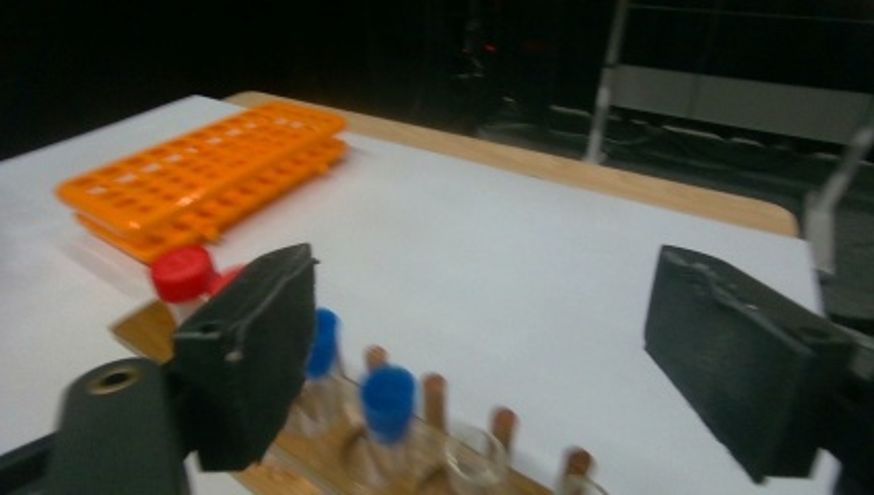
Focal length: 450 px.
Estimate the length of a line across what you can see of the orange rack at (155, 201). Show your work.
Real size: about 23.1 cm
Opposite edges: (88, 229), (332, 135)
Apparent size = sqrt((332 - 88)^2 + (229 - 135)^2) = 261 px
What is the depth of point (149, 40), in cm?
122.0
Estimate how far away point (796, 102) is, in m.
1.368
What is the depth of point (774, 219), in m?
0.426
